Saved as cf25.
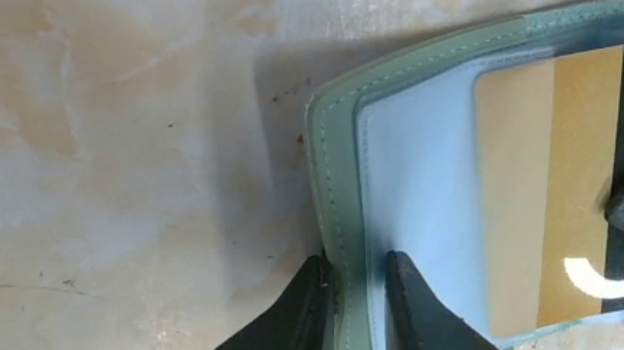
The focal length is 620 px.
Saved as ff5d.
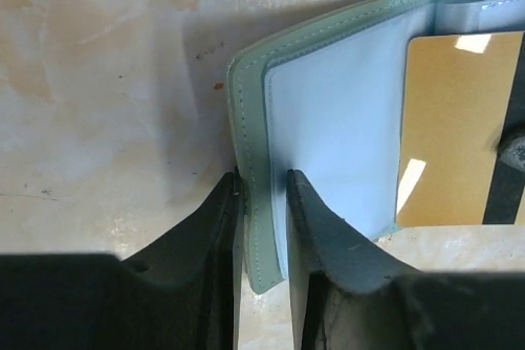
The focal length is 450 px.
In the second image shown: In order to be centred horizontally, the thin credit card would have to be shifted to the left.
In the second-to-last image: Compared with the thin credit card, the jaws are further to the left in the image.
